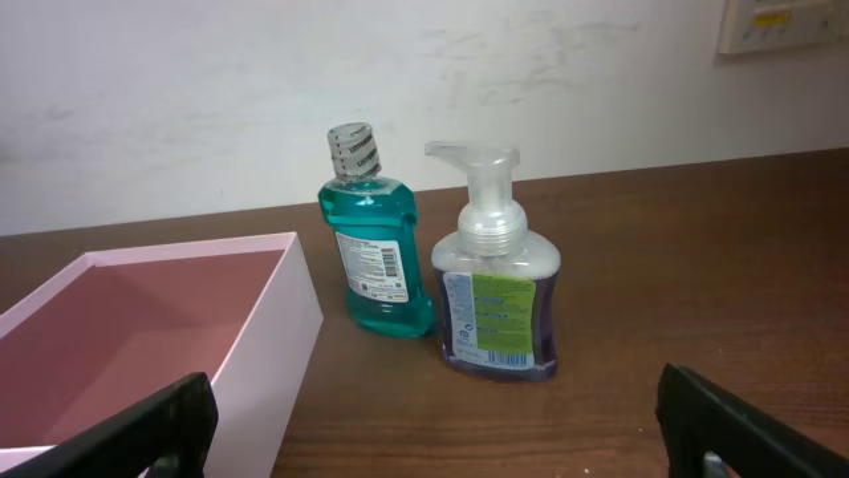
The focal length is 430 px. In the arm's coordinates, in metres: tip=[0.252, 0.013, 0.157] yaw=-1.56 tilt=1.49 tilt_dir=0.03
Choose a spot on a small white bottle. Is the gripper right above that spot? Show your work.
Small white bottle: at (496, 260)
Spot straight below the gripper: below the image
Offset right in the image: about 0.036 m
Offset up in the image: about 0.156 m
Image right, in the arm's axes = (cos(yaw), sin(yaw)) = (cos(-1.56), sin(-1.56)) = (0.011, -1.000)
Image up, in the arm's axes = (-sin(yaw), cos(yaw)) = (1.000, 0.011)
Move = offset right * image right + offset up * image up = 0.036 * (0.011, -1.000) + 0.156 * (1.000, 0.011) = (0.156, -0.034) m
Goal = tip + move = (0.252, 0.013) + (0.156, -0.034) = (0.408, -0.021) m
Distance to move = sqrt(0.156^2 + (-0.034)^2) = 0.160 m
Lined up (within 0.02 m)? 0.160 >= 0.02, so no
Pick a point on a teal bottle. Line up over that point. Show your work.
Teal bottle: at (366, 201)
Spot straight below the gripper: below the image
Offset right in the image: about -0.046 m
Offset up in the image: about 0.208 m
Image right, in the arm's axes = (cos(yaw), sin(yaw)) = (cos(-1.56), sin(-1.56)) = (0.011, -1.000)
Image up, in the arm's axes = (-sin(yaw), cos(yaw)) = (1.000, 0.011)
Move = offset right * image right + offset up * image up = -0.046 * (0.011, -1.000) + 0.208 * (1.000, 0.011) = (0.207, 0.048) m
Goal = tip + move = (0.252, 0.013) + (0.207, 0.048) = (0.459, 0.061) m
Distance to move = sqrt(0.207^2 + 0.048^2) = 0.212 m
Lined up before moving (within 0.02 m)? 0.212 >= 0.02, so no
